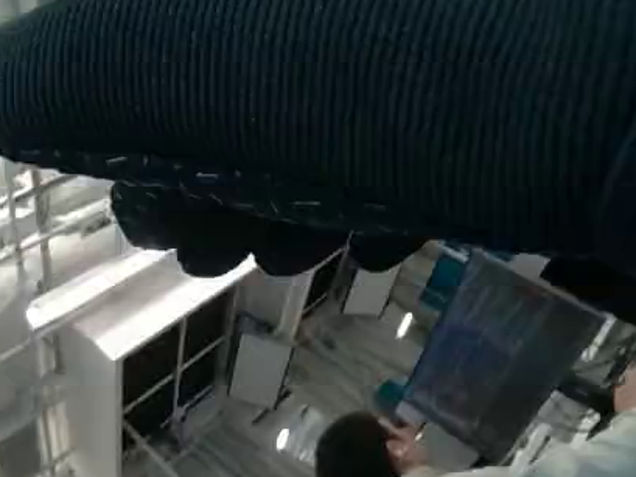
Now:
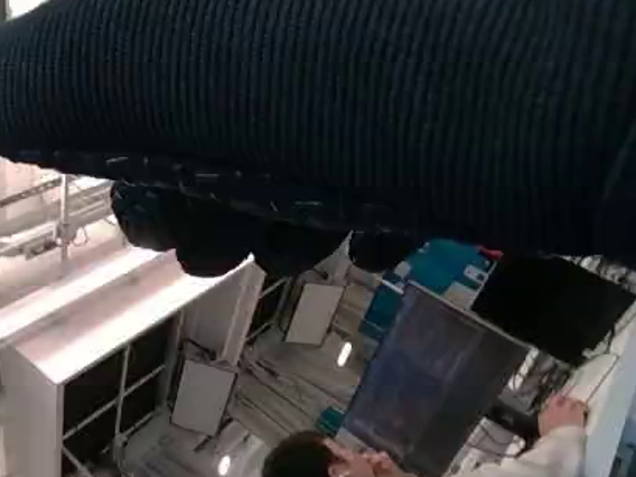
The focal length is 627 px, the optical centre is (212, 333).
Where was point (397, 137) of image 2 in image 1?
on the gripper
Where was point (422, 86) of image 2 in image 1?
on the gripper
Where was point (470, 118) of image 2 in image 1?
on the gripper
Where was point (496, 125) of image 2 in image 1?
on the gripper
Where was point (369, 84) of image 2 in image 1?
on the gripper
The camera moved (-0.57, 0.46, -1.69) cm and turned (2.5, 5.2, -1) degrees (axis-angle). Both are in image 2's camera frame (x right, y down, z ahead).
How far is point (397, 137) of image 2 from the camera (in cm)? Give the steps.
In image 1: it moves with the camera, so can't triangulate
Depth by eye ~ 6.0 cm
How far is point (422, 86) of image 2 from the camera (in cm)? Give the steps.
In image 1: it moves with the camera, so can't triangulate
Depth by eye ~ 5.7 cm
